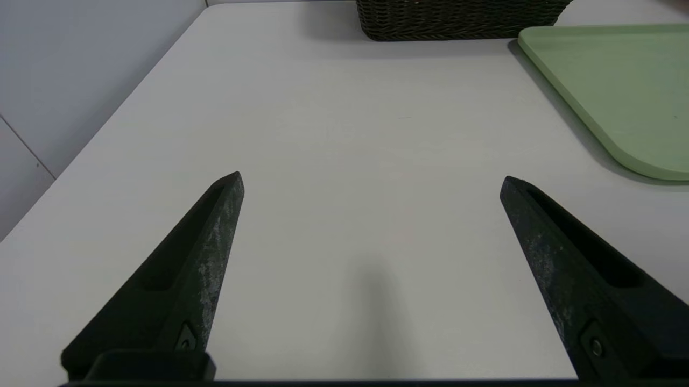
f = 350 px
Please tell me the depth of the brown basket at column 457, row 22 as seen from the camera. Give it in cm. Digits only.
41.0
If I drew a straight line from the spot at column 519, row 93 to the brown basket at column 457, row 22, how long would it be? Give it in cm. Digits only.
13.6
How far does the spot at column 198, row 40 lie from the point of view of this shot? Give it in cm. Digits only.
44.5
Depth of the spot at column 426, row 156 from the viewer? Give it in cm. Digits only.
26.9
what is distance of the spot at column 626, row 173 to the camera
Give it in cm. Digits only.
25.0
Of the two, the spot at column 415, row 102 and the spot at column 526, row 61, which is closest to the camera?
spot at column 415, row 102
